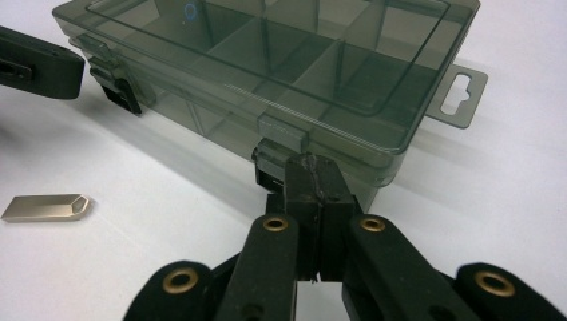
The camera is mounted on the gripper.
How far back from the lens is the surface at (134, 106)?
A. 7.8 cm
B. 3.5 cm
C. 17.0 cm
C
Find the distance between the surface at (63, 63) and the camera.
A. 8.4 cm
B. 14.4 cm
B
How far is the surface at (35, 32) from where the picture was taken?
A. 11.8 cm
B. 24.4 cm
B
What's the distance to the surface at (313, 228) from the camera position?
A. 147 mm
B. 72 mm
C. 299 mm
B
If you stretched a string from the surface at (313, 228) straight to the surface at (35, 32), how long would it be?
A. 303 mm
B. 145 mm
A
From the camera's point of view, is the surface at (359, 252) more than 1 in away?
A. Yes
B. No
A
